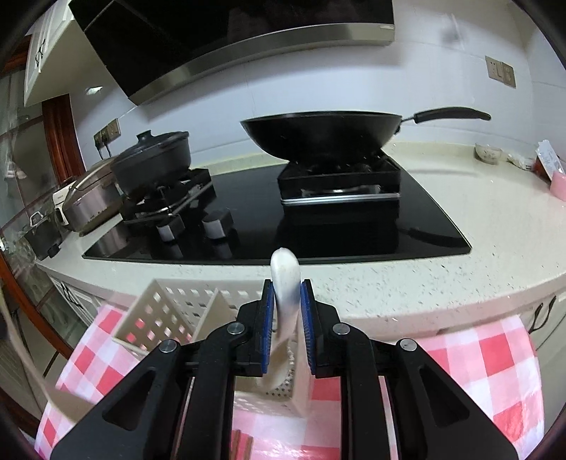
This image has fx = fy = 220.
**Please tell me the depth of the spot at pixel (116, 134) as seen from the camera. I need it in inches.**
Roughly 29.3 inches

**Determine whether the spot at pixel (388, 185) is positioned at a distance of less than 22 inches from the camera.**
Yes

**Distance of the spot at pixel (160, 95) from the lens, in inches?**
Roughly 23.8 inches

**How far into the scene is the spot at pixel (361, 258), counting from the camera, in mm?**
Roughly 232 millimeters

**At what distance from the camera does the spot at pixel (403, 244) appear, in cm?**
Roughly 23.4 centimeters

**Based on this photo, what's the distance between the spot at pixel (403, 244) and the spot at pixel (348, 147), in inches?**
Roughly 6.2 inches

